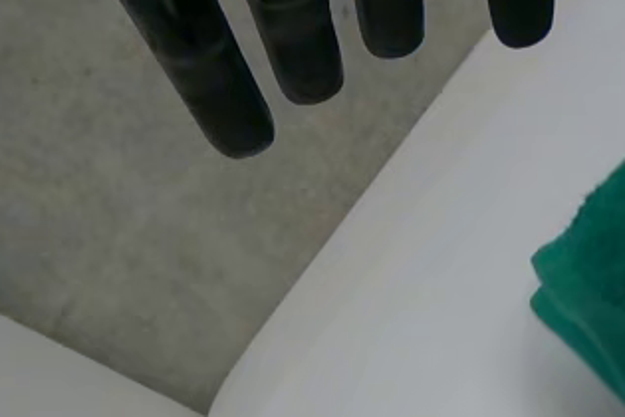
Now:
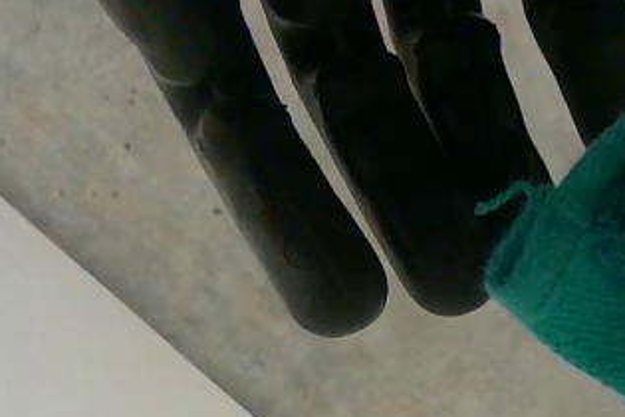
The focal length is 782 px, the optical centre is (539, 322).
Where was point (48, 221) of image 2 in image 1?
out of view
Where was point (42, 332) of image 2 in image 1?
out of view
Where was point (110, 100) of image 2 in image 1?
out of view
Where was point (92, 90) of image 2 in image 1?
out of view
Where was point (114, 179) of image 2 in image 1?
out of view
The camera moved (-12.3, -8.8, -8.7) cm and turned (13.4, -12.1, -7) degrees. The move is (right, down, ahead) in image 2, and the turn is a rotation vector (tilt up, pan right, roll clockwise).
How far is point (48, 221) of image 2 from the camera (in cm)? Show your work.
In image 1: out of view, so can't triangulate
Depth by eye ~ 69.0 cm
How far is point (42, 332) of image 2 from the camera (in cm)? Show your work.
In image 1: out of view, so can't triangulate
Depth by eye ~ 58.4 cm
